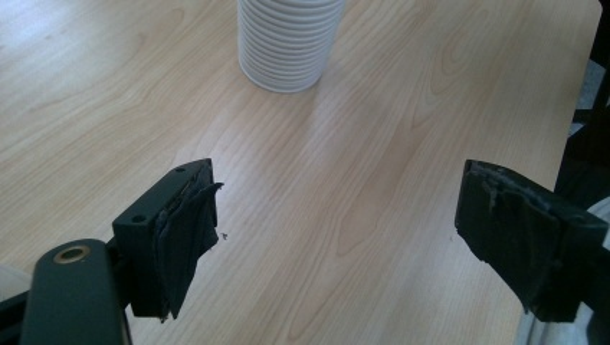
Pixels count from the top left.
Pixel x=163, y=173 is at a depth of 20.7 cm.
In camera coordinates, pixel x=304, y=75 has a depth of 23.8 cm.
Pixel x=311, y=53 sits 22.0 cm from the camera.
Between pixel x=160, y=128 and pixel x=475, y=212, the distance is 20.7 cm.
